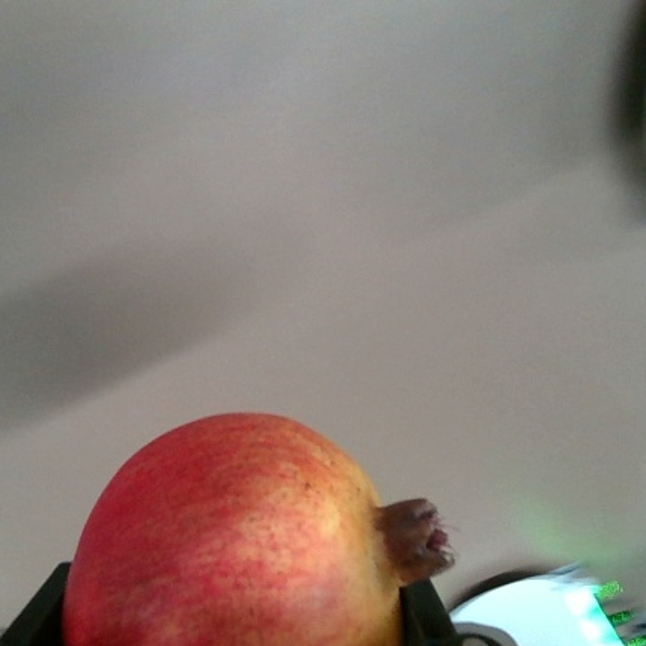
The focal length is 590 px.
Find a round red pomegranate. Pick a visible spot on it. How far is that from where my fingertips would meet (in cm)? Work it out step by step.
Where the fingertips would meet: pixel (240, 576), depth ~ 16.4 cm
Round red pomegranate: pixel (240, 565), depth ~ 11.1 cm
Ahead = object depth - fingertip depth = 11.1 - 16.4 = -5.3 cm
Right of the fingertips ~ 0.3 cm
Down from the fingertips ~ -2.1 cm
Distance = sqrt(ahead**2 + right**2 + down**2) = sqrt((-5.3)**2 + 0.3**2 + (-2.1)**2) = 5.7 cm
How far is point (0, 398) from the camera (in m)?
0.33
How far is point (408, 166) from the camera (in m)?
0.29
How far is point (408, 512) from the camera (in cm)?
12.8
